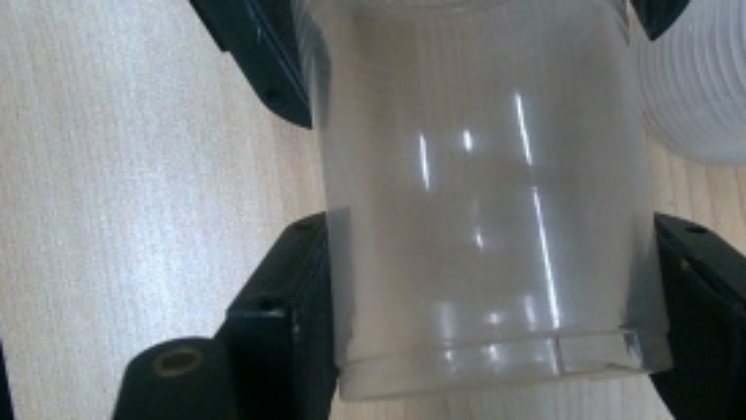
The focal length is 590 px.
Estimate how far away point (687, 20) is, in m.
0.172
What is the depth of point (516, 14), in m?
0.080
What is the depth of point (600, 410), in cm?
21.1
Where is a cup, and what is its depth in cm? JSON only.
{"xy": [459, 1], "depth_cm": 7.9}
